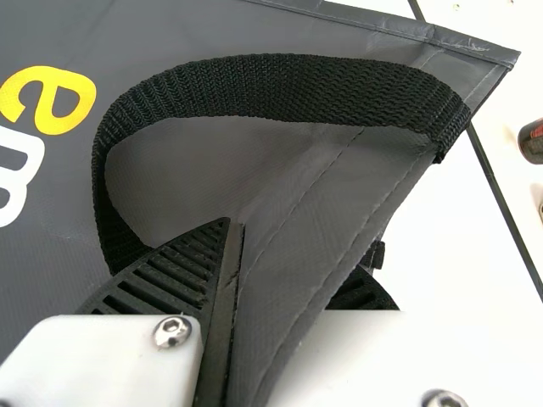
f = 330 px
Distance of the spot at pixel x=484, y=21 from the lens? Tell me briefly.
54.7 centimeters.
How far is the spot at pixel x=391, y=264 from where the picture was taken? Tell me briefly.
Around 39.1 centimeters.
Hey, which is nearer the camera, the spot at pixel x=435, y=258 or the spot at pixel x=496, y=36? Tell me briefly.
Closer: the spot at pixel x=435, y=258
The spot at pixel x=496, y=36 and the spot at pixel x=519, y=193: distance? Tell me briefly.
They're about 27.5 centimeters apart.
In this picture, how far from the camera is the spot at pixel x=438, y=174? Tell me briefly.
Roughly 44.3 centimeters from the viewpoint.
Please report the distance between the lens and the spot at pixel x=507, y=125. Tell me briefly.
Around 50.2 centimeters.
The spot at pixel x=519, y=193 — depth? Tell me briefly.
The spot at pixel x=519, y=193 sits about 47.8 centimeters away.
